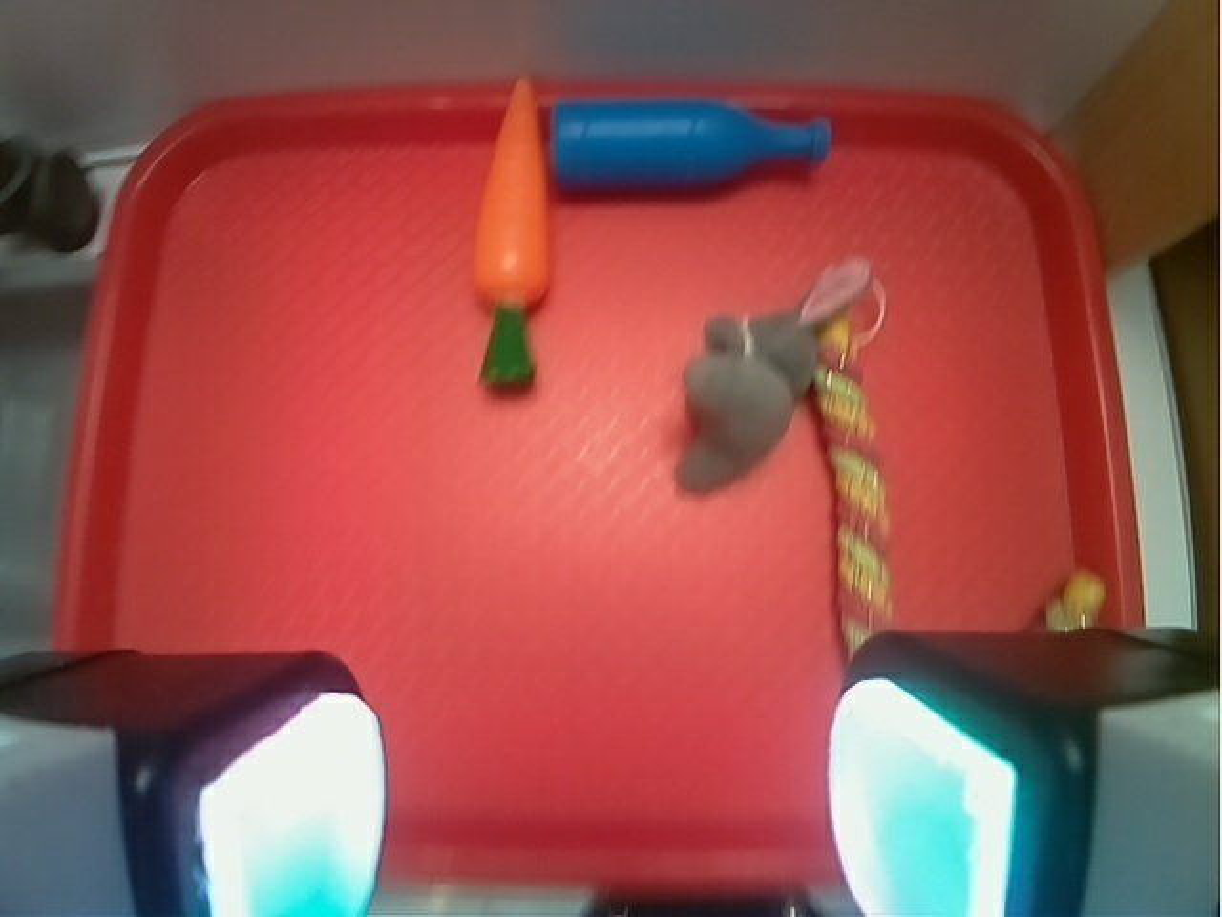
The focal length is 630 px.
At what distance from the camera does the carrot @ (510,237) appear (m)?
Somewhere near 0.248 meters.

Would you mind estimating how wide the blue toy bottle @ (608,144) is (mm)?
I'd say 33 millimeters.

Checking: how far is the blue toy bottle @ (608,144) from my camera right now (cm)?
Maybe 24.7 centimeters.

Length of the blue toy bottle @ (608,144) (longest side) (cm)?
I make the blue toy bottle @ (608,144) about 11.3 centimeters.

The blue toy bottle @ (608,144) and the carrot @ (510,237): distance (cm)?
I get 5.4 centimeters.

